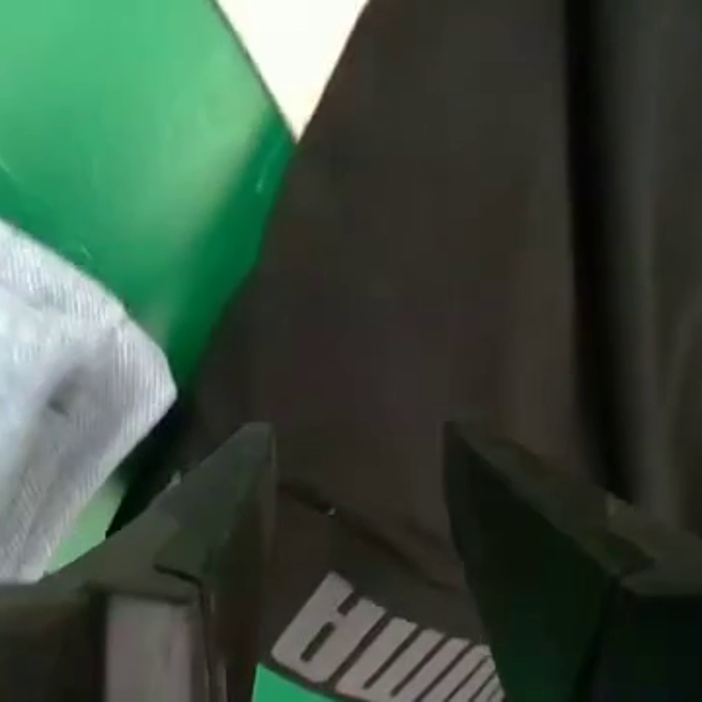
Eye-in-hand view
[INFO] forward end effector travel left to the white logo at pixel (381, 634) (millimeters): 55
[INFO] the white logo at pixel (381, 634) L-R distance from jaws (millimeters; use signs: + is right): +18
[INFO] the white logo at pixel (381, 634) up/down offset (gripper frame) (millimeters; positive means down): +93
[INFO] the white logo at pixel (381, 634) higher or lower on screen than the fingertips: lower
